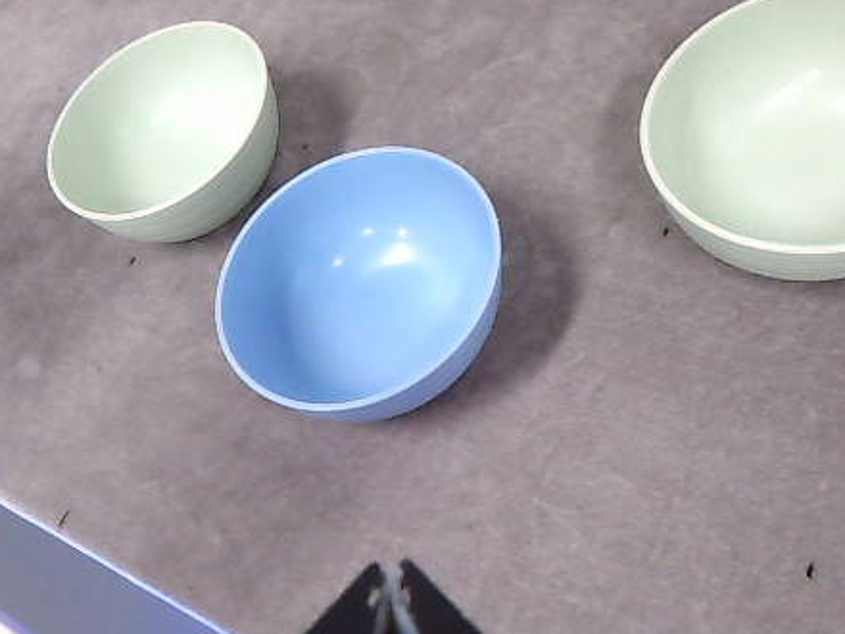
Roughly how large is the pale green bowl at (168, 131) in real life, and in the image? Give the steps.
Actual size ≈ 13.6 cm
Opposite edges: (117, 236), (223, 24)
Size in the image = √((223 − 117)² + (236 − 24)²) = 237 px
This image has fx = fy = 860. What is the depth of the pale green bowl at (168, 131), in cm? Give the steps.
Distance from the camera = focal length × actual size / size in the image = 860 × 13.6 / 237 = 49.4 cm
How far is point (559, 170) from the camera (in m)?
0.44
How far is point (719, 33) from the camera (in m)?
0.38
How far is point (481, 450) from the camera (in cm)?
39.0
